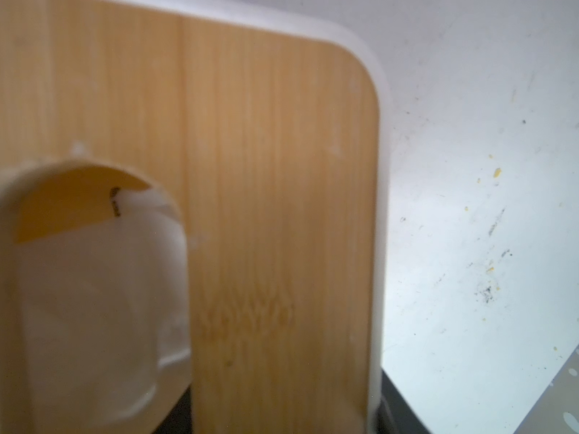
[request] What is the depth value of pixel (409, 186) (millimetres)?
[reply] 159 mm
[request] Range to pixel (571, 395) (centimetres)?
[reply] 33.1 cm
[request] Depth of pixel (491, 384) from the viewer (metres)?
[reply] 0.274 m
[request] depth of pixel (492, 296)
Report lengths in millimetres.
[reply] 220 mm
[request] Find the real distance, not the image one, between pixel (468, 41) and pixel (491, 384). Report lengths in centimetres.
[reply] 32.6 cm
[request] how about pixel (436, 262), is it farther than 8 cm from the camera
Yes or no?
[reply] yes
